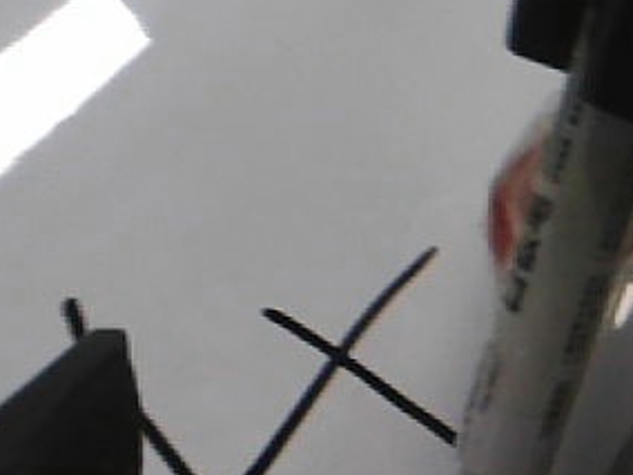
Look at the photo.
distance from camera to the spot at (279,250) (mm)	252
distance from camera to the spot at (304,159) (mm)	263
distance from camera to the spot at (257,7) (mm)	278
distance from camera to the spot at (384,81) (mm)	277
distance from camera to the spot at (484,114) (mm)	279
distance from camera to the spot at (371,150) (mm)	268
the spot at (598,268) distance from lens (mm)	148
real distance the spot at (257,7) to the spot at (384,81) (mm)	37
